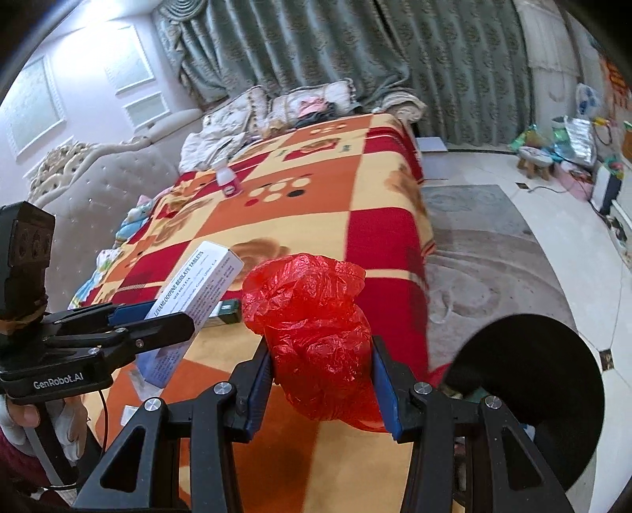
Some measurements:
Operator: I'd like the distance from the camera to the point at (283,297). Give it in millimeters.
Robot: It's 99 millimeters away.
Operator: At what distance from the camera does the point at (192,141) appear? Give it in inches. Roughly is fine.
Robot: Maybe 61 inches.
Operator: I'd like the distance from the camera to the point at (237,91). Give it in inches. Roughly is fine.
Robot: Roughly 61 inches.
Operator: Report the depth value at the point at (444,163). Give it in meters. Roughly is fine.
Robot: 1.17 meters from the camera.
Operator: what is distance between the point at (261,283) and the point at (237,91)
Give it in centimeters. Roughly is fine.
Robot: That's roughly 230 centimeters.
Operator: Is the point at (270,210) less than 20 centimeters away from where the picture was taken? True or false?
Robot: False.
